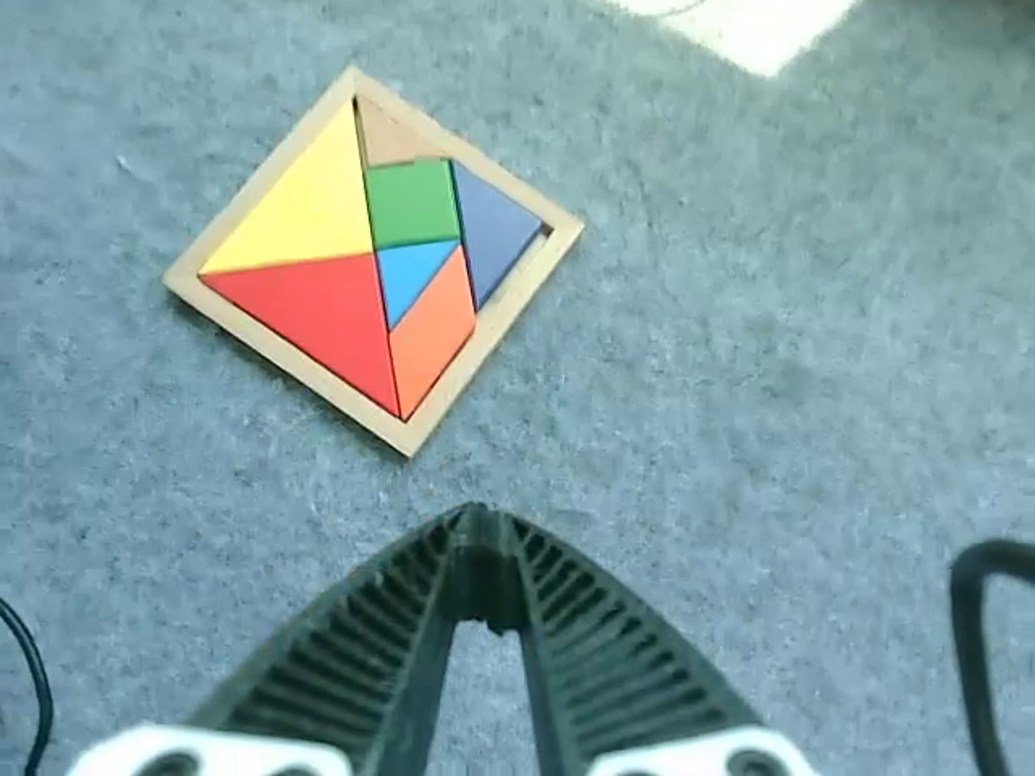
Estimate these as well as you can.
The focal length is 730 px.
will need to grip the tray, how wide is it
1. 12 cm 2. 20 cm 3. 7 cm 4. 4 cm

1

